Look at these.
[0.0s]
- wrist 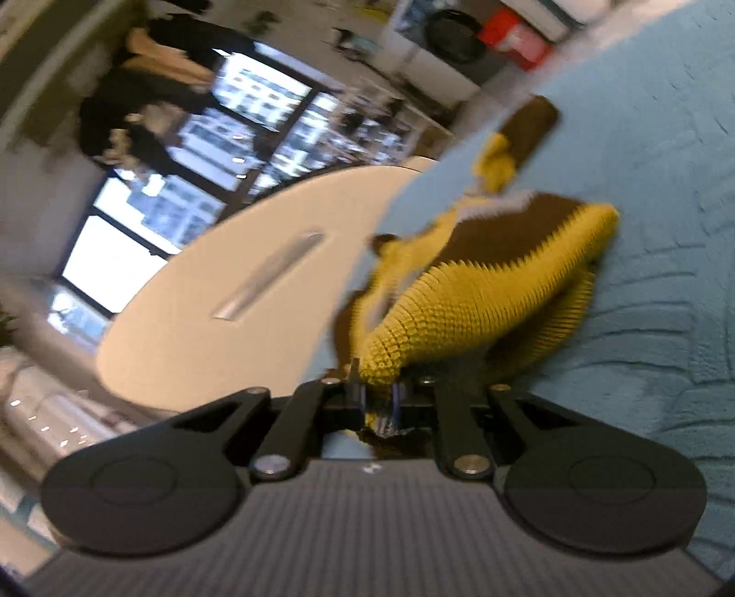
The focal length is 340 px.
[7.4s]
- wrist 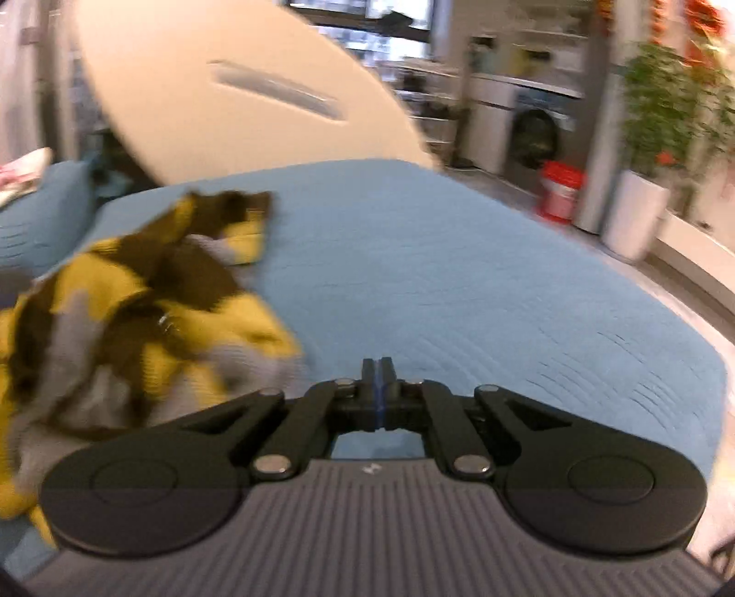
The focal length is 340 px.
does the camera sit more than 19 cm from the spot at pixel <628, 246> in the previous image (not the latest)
no
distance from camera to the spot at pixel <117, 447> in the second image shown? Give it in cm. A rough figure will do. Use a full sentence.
The spot at pixel <117, 447> in the second image shown is at a depth of 5 cm.
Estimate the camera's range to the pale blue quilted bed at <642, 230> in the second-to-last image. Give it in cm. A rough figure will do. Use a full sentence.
The pale blue quilted bed at <642, 230> in the second-to-last image sits 11 cm from the camera.
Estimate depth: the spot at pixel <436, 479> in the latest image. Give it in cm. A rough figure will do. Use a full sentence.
The distance from the camera to the spot at pixel <436, 479> in the latest image is 6 cm.
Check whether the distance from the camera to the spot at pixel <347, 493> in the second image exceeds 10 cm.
no
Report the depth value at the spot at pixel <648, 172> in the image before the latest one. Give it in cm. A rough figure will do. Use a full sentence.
Seen from the camera, the spot at pixel <648, 172> in the image before the latest one lies at a depth of 11 cm.
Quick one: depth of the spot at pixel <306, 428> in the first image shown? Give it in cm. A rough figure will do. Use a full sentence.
From the lens, the spot at pixel <306, 428> in the first image shown is about 7 cm away.
